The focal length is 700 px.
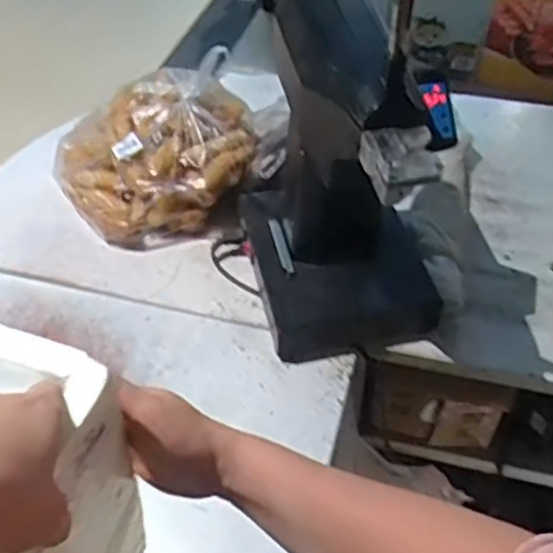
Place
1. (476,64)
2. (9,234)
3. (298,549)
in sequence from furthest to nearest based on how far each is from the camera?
(476,64), (9,234), (298,549)

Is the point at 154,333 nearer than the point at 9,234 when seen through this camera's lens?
Yes

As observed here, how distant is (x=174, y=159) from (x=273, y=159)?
0.137 m

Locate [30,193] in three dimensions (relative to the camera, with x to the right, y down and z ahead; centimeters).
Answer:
(-36.2, -12.3, 103.5)

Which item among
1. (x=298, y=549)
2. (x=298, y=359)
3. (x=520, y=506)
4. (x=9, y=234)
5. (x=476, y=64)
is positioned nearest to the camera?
(x=298, y=549)

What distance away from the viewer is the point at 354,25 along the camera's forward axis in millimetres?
696

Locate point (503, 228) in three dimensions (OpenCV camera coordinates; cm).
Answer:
(33.5, -7.1, 102.8)

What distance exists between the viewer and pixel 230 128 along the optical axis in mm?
1001

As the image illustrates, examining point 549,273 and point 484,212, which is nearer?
point 549,273

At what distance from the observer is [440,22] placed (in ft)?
8.016

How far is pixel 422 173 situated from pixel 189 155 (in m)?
0.459

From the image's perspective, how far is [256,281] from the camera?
945 mm

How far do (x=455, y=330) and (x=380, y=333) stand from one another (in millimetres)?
98

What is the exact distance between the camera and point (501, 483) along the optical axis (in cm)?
114.2

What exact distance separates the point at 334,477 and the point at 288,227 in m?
0.512

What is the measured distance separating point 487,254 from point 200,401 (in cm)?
45.7

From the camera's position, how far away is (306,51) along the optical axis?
28.22 inches

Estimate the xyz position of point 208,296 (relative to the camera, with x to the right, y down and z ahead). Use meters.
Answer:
(-0.092, 0.027, 0.951)

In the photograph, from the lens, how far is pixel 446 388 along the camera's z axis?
928 mm

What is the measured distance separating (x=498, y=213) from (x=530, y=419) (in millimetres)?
337

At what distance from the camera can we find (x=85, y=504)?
41.0 centimetres

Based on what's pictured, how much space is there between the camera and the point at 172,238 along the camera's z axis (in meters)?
1.017

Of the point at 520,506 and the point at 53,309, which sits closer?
the point at 53,309
